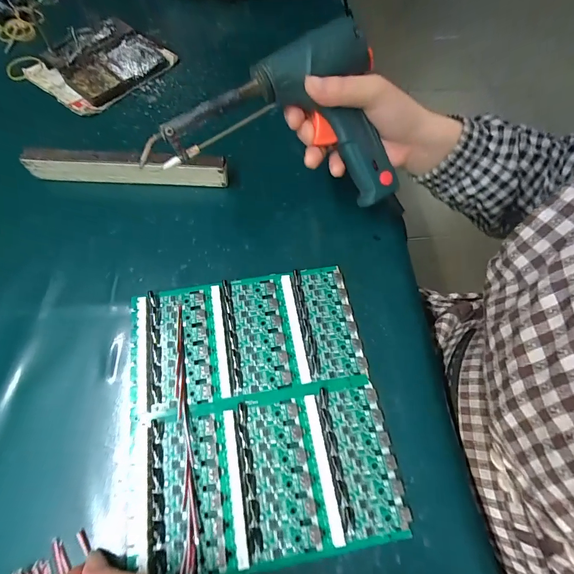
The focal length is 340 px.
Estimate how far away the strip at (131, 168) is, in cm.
34.6
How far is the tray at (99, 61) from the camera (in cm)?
41.5
